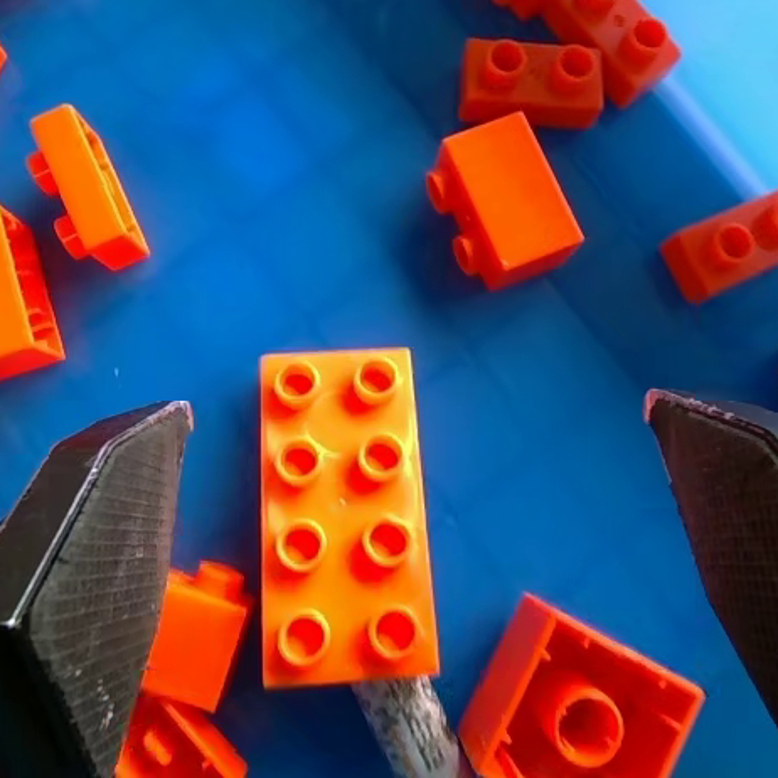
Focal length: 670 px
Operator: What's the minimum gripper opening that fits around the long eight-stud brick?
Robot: Approx. 28 mm.
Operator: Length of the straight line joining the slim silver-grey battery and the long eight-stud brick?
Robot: Approx. 38 mm.
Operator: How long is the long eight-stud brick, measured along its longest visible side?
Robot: Approx. 57 mm.
